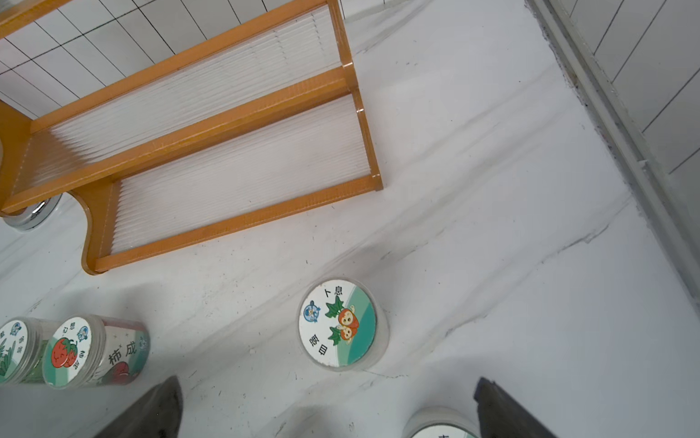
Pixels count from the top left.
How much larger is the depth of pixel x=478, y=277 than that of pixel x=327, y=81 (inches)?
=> 2.0 inches
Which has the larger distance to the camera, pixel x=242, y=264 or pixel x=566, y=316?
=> Pixel x=242, y=264
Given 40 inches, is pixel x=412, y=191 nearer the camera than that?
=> Yes
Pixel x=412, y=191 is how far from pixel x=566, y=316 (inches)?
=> 8.2 inches
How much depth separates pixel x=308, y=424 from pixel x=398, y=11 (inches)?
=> 8.4 inches
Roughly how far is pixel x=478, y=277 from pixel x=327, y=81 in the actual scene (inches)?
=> 10.2 inches
